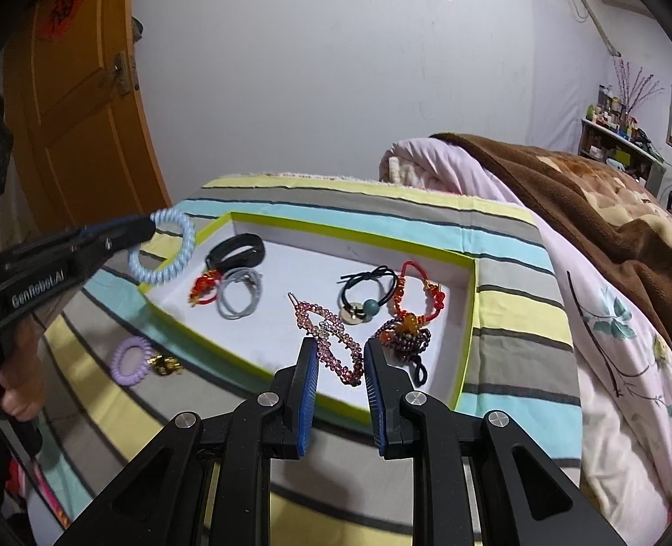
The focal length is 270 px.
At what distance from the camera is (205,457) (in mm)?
60

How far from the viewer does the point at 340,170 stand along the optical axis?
129.9 cm

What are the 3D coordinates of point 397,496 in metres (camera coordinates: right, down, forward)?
(0.034, 0.126, 0.113)

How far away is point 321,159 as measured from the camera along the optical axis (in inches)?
49.20

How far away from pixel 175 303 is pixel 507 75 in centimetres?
176.8

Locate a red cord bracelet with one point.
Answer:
[405,327]

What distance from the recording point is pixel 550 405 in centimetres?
13.2

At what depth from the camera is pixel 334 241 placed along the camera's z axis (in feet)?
0.874

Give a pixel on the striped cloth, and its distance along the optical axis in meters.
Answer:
(509, 327), 0.187 meters

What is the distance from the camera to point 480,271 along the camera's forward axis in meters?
0.241

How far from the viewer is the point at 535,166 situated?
0.478 m

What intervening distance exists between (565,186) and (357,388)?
599mm

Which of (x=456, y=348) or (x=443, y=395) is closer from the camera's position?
(x=443, y=395)

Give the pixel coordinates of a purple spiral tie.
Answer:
(130,362)

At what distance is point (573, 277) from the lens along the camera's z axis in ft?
0.903

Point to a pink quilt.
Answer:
[616, 335]

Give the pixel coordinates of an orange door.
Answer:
[74,114]

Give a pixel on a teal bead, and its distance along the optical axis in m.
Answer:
(369,305), 0.203 m

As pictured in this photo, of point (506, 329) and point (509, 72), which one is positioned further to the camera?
point (509, 72)

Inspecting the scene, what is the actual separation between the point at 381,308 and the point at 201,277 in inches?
6.51

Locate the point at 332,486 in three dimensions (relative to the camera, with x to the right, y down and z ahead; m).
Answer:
(-0.002, 0.122, 0.121)

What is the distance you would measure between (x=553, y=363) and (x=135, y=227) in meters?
0.314

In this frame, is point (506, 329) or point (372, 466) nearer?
point (372, 466)
